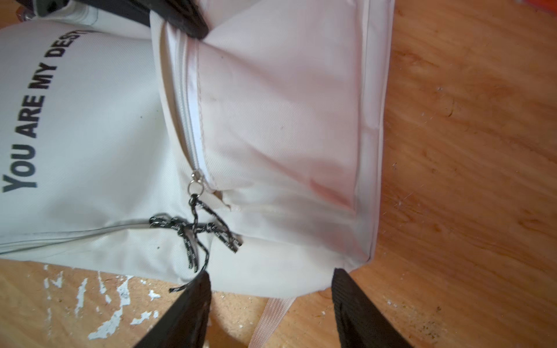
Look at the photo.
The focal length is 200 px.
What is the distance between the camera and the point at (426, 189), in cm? I'd estimate 23.7 centimeters.
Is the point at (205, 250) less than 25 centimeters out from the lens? yep
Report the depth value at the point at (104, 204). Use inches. It's about 7.0 inches away.
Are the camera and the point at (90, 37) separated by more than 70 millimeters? yep
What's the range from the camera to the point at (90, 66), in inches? That's 6.1 inches.
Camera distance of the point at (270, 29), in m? Roughly 0.135 meters from the viewpoint.
